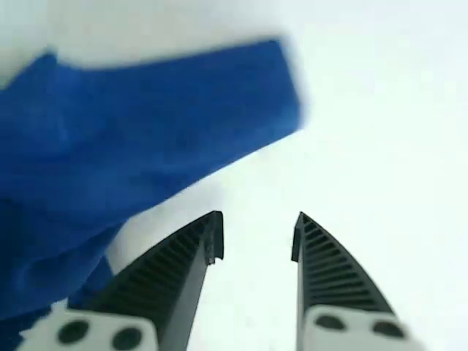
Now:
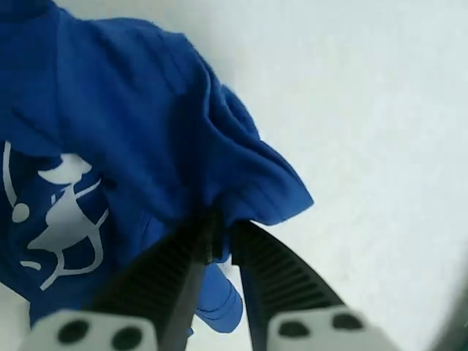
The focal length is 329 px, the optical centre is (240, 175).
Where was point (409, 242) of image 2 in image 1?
out of view
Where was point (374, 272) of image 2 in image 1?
out of view
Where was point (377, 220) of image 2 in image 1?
out of view
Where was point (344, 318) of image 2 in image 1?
on the gripper
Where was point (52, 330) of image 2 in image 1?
on the gripper
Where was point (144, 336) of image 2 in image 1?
on the gripper
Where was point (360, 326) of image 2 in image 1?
on the gripper
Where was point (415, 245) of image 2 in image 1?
out of view
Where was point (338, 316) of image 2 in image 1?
on the gripper
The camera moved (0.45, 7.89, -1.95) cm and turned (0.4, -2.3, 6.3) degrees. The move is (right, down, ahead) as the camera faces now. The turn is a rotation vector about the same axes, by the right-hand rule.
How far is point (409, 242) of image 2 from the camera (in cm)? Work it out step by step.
In image 1: out of view, so can't triangulate
Depth ≈ 20.4 cm
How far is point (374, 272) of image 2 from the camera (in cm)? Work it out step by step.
In image 1: out of view, so can't triangulate
Depth ≈ 20.7 cm
